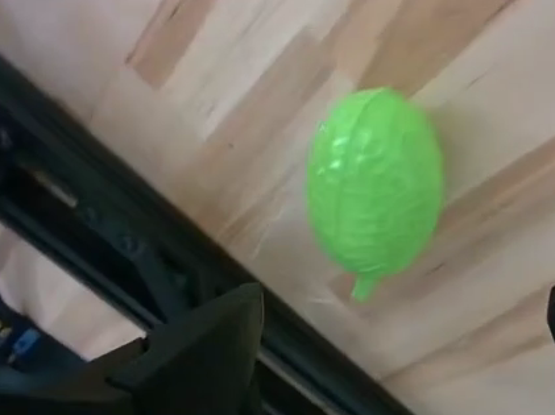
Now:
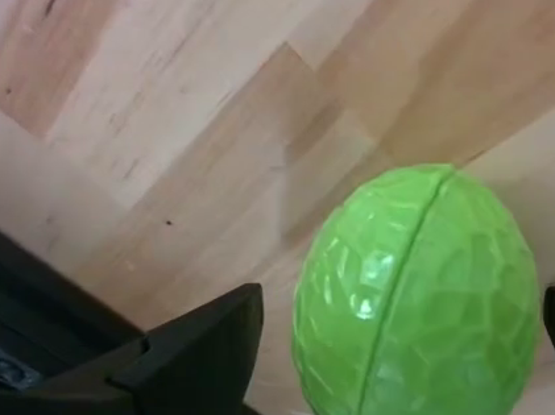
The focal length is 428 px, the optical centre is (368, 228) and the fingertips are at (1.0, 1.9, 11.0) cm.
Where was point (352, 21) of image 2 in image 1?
[342, 11]
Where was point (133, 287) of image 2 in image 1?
[204, 201]
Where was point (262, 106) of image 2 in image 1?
[291, 64]
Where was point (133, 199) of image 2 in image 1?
[210, 129]
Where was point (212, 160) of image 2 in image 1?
[260, 100]
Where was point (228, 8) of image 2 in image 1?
[274, 7]
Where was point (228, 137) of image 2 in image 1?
[270, 85]
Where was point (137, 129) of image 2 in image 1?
[217, 83]
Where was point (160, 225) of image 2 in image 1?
[225, 148]
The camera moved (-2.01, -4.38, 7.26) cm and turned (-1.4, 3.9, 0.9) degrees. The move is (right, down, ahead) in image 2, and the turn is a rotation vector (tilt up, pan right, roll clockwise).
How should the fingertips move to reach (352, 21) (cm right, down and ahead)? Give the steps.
In image 1: (342, 11)
Lens distortion: small
Corrected for the turn = (342, 11) rotated by (1.4, -3.9, -0.9) degrees = (308, -3)
Shift in x = 308 − 352 = -44 px
Pixels from centre = 308 − 368 = -60 px
Depth = (focal length × move right − pixels from centre × move ahead) ÷ shift = (428 × (-2.01) − (-60) × 7.26) ÷ (-44) = (-860.28 − (-435.6)) ÷ (-44) = -424.68 ÷ (-44) = 9.7 cm
Right of the camera = (x − centre x) × depth ÷ focal length = (352 − 368) × 9.7 ÷ 428 = -0.4 cm
Down from the camera = (y − centre y) × depth ÷ focal length = (21 − 228) × 9.7 ÷ 428 = -4.7 cm
From the fingertips = (right, down, depth) − fingertips = (-0.4, -4.7, 9.7) − (1.0, 1.9, 11.0) = (-1.4, -6.6, -1.3) cm
Between the fingers? no
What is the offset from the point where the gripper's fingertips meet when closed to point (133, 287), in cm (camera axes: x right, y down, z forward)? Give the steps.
In image 1: (204, 201)
Lens distortion: small
Corrected for the turn = (204, 201) rotated by (1.4, -3.9, -0.9) degrees = (169, 192)
Shift in y = 192 − 287 = -95 px
Pixels from centre = 192 − 228 = -36 px
Depth = (focal length × move down − pixels from centre × move ahead) ÷ shift = (428 × (-4.38) − (-36) × 7.26) ÷ (-95) = (-1874.64 − (-261.36)) ÷ (-95) = -1613.28 ÷ (-95) = 17.0 cm
Right of the camera = (x − centre x) × depth ÷ focal length = (133 − 368) × 17.0 ÷ 428 = -9.3 cm
Down from the camera = (y − centre y) × depth ÷ focal length = (287 − 228) × 17.0 ÷ 428 = 2.3 cm
From the fingertips = (right, down, depth) − fingertips = (-9.3, 2.3, 17.0) − (1.0, 1.9, 11.0) = (-10.3, 0.4, 6.0) cm
Between the fingers? no
